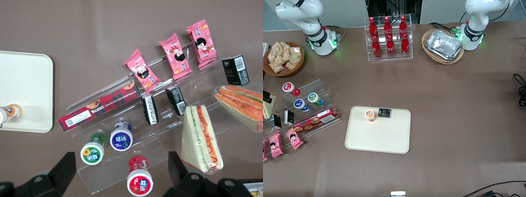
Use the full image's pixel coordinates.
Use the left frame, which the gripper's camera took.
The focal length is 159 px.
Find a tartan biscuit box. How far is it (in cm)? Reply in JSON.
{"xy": [98, 109], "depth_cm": 43.1}
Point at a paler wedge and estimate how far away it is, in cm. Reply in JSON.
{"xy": [201, 137], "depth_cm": 33.8}
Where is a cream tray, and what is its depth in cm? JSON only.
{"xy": [24, 90], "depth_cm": 53.1}
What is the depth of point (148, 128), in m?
0.546
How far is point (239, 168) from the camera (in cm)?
57.9
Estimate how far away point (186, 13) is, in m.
0.502
